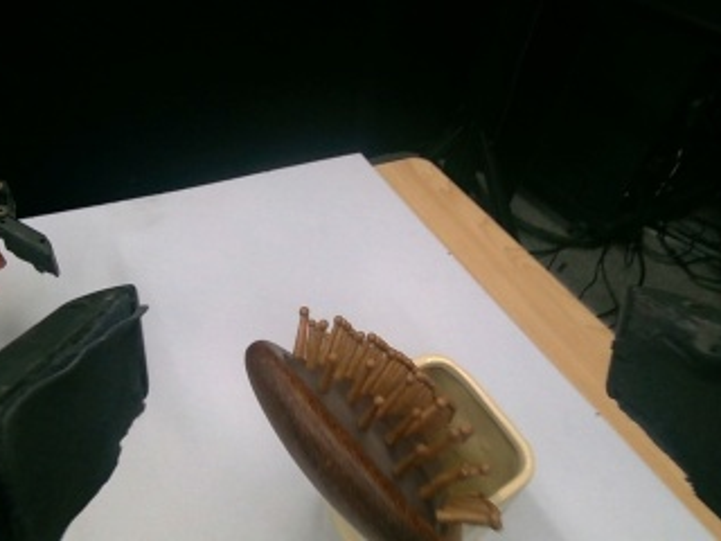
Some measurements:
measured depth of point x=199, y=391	0.361 m
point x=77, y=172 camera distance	0.891 m
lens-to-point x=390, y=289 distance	0.461 m
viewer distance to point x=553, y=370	0.416 m
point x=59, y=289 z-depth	0.411 m
